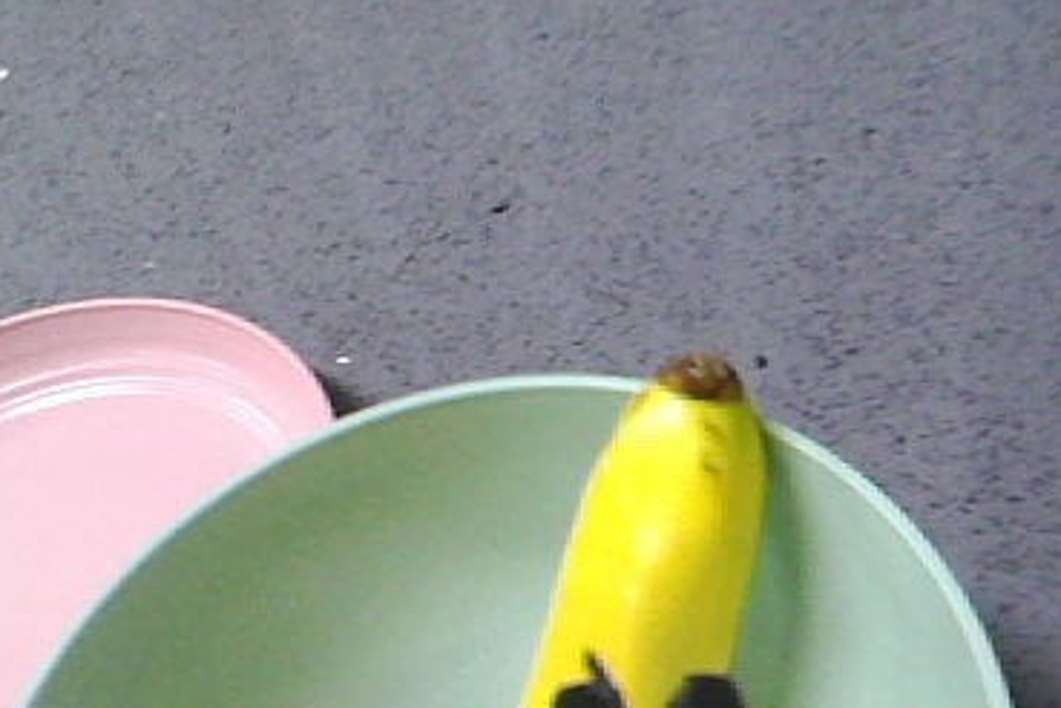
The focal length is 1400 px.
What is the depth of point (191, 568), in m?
0.31
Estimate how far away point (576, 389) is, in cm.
31.7
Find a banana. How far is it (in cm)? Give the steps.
Location: (654, 579)
Edge pixels: (554, 604), (729, 660)
Apparent span = sqrt((729 - 554)**2 + (660 - 604)**2) = 184 px
Real span ~ 3.9 cm
Distance from the camera = focal length * real span / apparent span = 1400 * 3.9 / 184 = 29.7 cm
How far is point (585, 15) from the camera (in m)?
0.61
